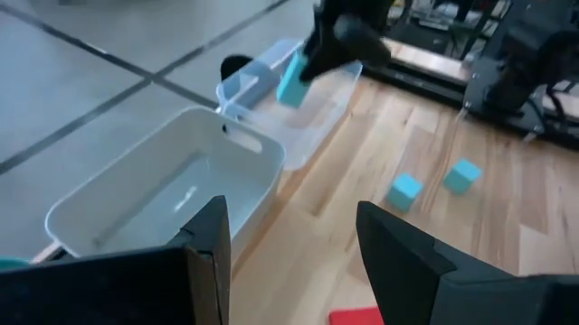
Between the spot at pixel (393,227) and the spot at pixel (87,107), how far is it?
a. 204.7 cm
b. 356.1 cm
a.
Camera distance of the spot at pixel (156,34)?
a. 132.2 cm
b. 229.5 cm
b.
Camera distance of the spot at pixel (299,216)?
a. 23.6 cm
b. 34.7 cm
b.
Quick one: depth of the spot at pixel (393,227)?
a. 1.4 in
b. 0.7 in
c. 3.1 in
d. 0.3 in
c.
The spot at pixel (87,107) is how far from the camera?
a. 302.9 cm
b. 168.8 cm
b.
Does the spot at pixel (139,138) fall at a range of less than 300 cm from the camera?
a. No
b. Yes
b.
